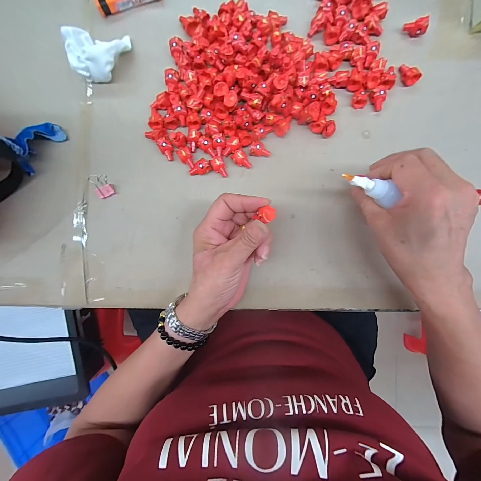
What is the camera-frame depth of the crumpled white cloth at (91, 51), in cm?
24.7
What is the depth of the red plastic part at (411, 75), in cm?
25.2
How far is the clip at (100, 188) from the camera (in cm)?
25.0
